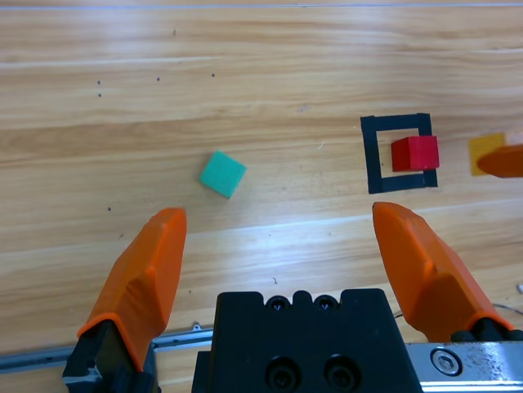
**Question:** The green cube at pixel (222, 175): how wide (m)?
**Answer:** 0.040 m

